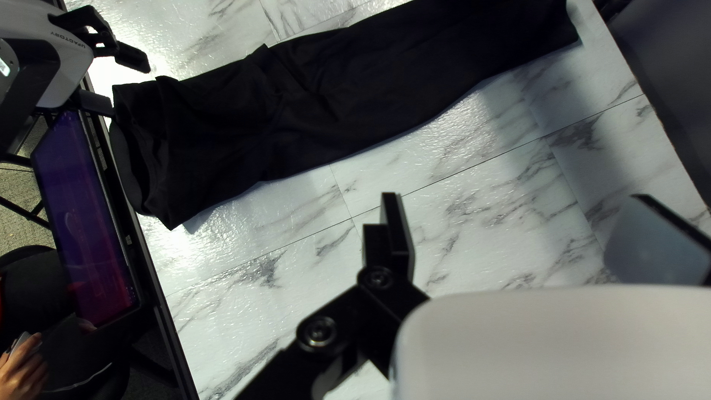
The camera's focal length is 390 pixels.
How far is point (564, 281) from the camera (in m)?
0.545
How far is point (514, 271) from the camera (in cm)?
55.3
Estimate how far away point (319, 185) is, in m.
0.590
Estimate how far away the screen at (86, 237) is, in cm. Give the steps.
Actual span ≈ 35.0 cm
Edge pixels: (52, 126), (112, 319)
Span in the image = √((112 - 52)² + (319 - 126)²) = 202 px
Distance = focal length × actual span / span in the image = 390 × 35.0 / 202 = 67.6 cm
